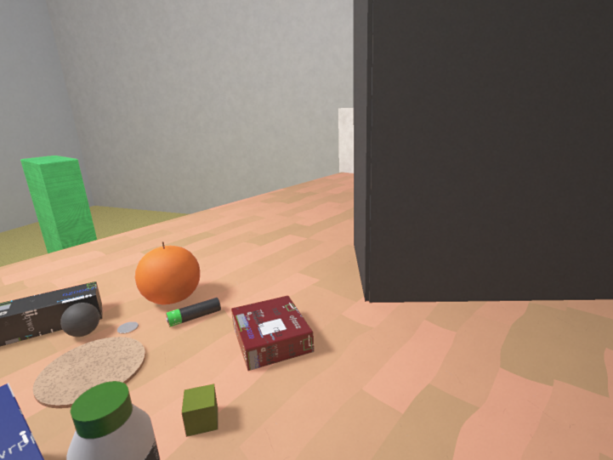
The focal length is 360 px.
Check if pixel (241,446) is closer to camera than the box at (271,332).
Yes

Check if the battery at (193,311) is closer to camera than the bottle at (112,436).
No

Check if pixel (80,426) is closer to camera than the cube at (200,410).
Yes

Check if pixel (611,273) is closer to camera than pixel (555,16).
No

